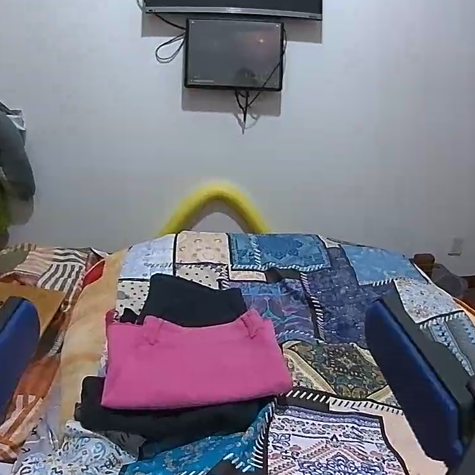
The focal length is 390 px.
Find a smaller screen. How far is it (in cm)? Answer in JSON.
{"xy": [233, 52], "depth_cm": 149.3}
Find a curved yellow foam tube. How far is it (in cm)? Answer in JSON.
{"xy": [206, 196], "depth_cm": 169.3}
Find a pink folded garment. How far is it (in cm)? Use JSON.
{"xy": [194, 365], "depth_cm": 50.6}
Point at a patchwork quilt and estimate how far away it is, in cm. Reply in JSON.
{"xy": [334, 468], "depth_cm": 34.4}
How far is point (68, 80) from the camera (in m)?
1.619
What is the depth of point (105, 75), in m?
1.610
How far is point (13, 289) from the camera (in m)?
0.862
